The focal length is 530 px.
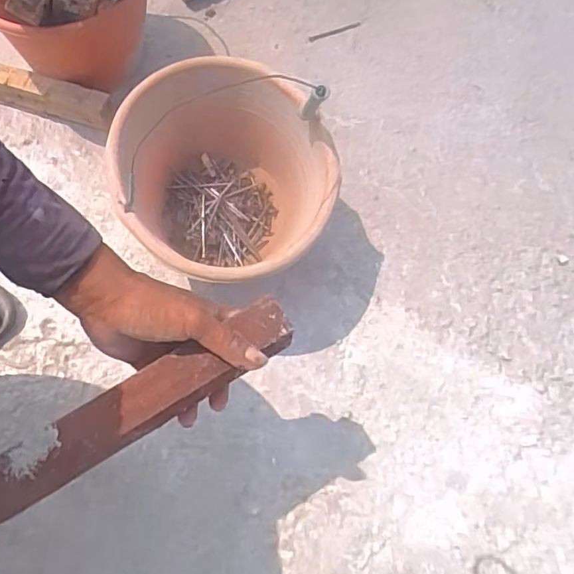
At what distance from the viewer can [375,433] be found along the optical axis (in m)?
0.76

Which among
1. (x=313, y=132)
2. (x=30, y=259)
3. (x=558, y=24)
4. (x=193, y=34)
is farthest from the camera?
(x=558, y=24)

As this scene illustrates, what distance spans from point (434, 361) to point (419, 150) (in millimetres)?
340

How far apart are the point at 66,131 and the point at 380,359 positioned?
2.027 ft

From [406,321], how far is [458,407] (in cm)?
12.6

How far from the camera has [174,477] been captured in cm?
69.0

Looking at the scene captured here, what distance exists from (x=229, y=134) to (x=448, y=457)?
20.76 inches

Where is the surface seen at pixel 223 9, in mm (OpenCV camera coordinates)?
(-120, -535, 952)

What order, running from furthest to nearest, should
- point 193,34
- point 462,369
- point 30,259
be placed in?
point 193,34, point 462,369, point 30,259

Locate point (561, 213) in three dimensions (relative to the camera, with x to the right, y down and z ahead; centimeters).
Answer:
(41.2, -12.0, 87.8)

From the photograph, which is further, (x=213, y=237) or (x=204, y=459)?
(x=213, y=237)

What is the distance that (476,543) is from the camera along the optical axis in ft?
2.44

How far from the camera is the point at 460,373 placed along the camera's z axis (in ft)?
2.61

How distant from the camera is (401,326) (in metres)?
0.80

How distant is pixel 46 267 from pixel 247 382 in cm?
42.7

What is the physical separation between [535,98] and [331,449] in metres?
0.69

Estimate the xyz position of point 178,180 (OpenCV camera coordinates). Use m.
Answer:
(-0.172, -0.169, 0.809)

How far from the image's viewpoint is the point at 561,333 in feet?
2.72

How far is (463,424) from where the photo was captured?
2.551ft

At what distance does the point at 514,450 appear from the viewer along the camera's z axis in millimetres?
781

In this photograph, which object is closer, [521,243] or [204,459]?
[204,459]

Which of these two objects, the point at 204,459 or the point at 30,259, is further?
the point at 204,459

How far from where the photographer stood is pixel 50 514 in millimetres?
650
